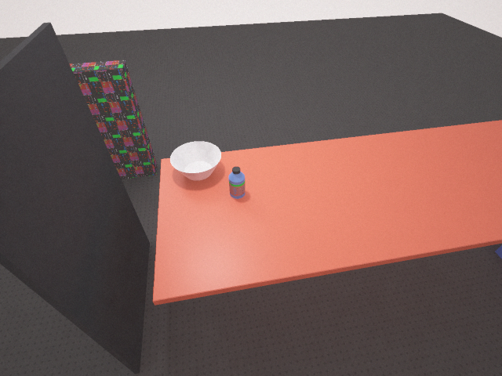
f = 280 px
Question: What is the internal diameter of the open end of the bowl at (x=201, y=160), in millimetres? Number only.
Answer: 203

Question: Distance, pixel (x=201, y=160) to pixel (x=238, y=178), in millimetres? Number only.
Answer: 286

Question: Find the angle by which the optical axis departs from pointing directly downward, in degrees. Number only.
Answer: 45

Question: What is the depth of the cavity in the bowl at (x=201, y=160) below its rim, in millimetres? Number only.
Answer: 77

